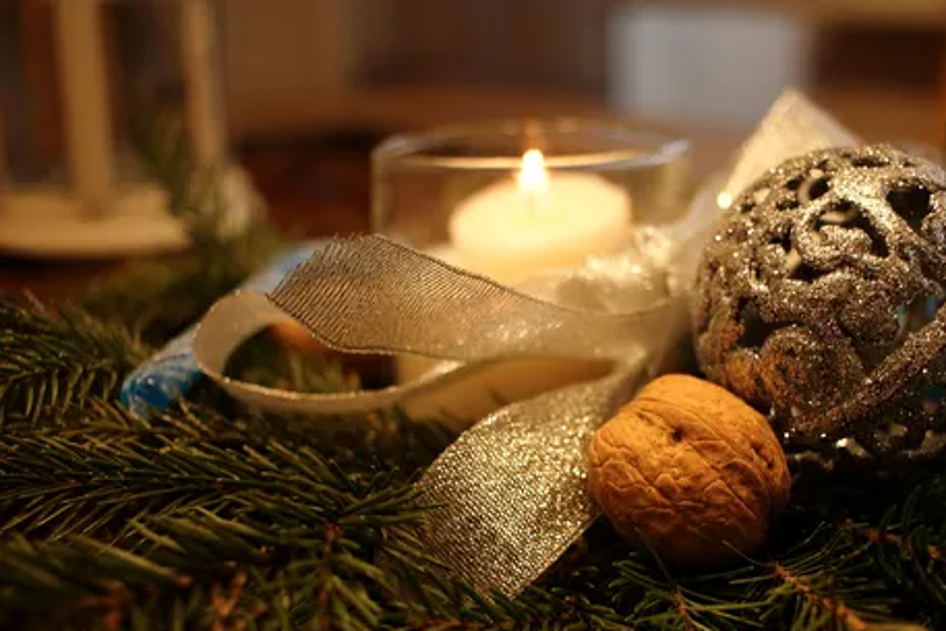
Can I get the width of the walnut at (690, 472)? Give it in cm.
Approx. 3.5cm.
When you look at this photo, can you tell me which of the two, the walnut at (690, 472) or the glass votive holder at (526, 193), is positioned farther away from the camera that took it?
The glass votive holder.
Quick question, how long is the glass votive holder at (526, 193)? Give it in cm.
Approx. 7.2cm.
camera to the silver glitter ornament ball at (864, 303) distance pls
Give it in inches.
Approx. 10.9in.
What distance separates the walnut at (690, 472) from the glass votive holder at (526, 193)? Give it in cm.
Approx. 10.3cm.
